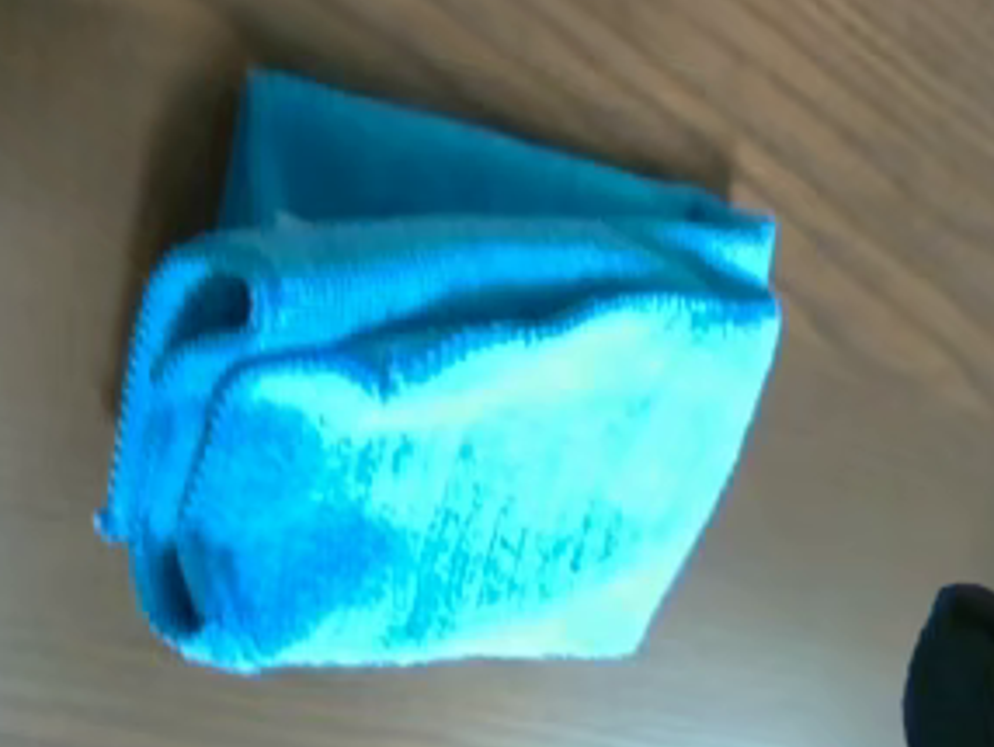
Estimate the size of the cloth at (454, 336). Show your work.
True size ~ 12.1 cm
Endpoints: (362, 664), (510, 139)
Size in pixels = sqrt((510 - 362)**2 + (664 - 139)**2) = 545 px
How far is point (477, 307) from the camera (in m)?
0.216
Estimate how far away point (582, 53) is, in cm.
28.1
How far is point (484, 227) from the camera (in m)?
0.225
